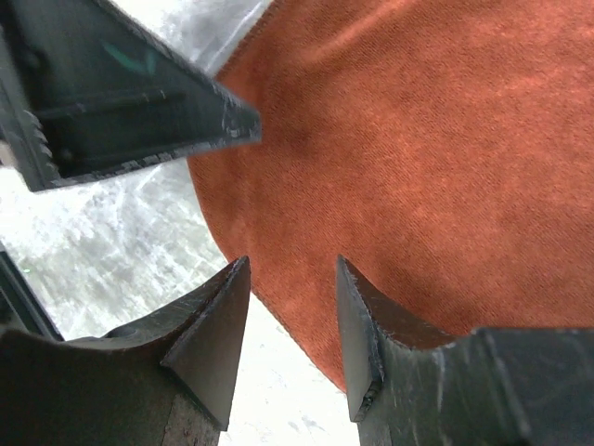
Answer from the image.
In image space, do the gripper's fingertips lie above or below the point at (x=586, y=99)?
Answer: below
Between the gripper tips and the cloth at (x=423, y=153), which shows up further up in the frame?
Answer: the cloth at (x=423, y=153)
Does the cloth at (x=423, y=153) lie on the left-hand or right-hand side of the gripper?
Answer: right
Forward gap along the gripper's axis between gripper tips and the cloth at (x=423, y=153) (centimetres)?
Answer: roughly 4.9 centimetres
